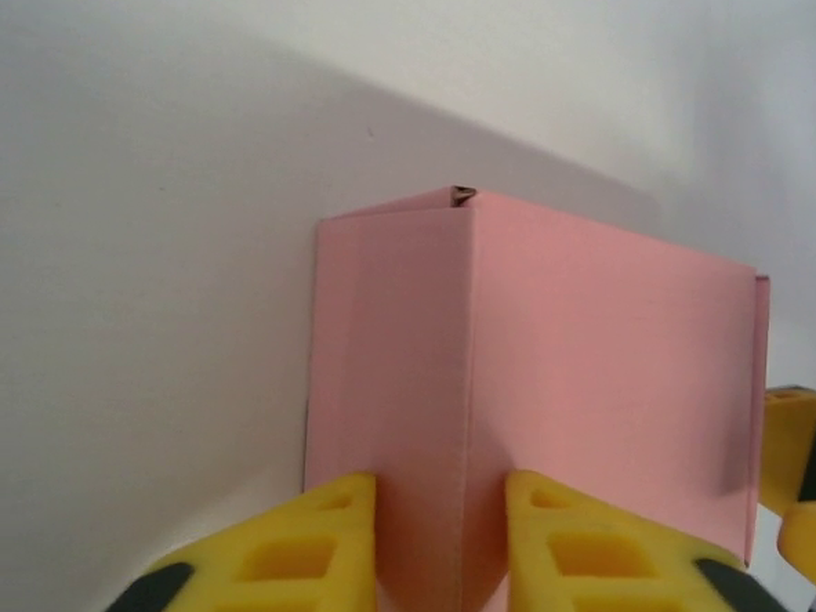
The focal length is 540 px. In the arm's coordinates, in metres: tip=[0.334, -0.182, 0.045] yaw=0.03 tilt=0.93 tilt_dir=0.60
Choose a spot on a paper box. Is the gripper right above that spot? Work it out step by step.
Paper box: pixel (499, 335)
Spot straight below the gripper: (447, 500)
Gap right in the image ≈ 0.001 m
Gap up in the image ≈ 0.029 m
Image right, in the arm's axes = (cos(yaw), sin(yaw)) = (cos(0.03), sin(0.03)) = (1.000, 0.030)
Image up, in the arm's axes = (-sin(yaw), cos(yaw)) = (-0.030, 1.000)
Move = gap right · image right + gap up · image up = 0.001 · (1.000, 0.030) + 0.029 · (-0.030, 1.000) = (0.000, 0.029) m
New position = tip + move = (0.334, -0.182) + (0.000, 0.029) = (0.334, -0.153) m
Length of the move = √(0.000² + 0.029²) = 0.029 m
Lined up (within 0.02 m)? 0.029 ≥ 0.02, so no
